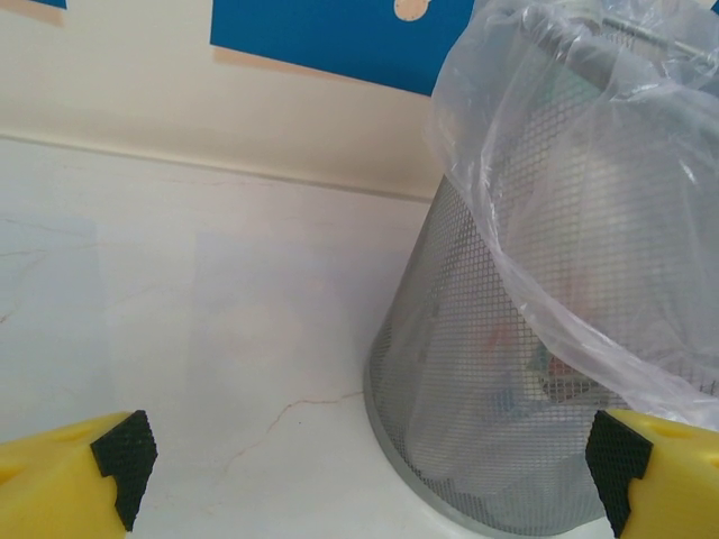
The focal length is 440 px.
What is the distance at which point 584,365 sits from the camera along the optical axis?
168 mm

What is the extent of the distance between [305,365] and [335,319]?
60mm

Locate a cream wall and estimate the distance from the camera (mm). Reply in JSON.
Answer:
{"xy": [226, 125], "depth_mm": 501}

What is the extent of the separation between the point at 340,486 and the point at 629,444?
0.254 m

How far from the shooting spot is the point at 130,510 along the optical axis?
88 mm

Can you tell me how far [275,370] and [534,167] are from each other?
0.250 metres

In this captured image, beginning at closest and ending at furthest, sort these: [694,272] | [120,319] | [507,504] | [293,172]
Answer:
[694,272]
[507,504]
[120,319]
[293,172]

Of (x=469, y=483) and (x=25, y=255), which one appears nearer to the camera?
(x=469, y=483)

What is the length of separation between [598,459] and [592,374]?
8.9cm

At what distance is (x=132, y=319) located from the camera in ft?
1.111

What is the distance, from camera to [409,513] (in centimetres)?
29.7

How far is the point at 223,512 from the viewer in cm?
26.4

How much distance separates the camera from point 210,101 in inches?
18.87

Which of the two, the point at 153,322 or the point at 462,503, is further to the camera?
the point at 153,322

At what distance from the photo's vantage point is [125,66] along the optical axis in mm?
439

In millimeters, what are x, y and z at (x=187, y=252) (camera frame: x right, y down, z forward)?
(-159, -15, 405)

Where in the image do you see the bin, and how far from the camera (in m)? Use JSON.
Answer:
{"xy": [472, 326], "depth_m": 0.229}

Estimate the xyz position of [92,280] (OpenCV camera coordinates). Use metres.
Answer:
(-0.216, 0.009, 0.354)

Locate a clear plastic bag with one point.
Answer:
[584,168]

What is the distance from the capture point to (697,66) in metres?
0.272
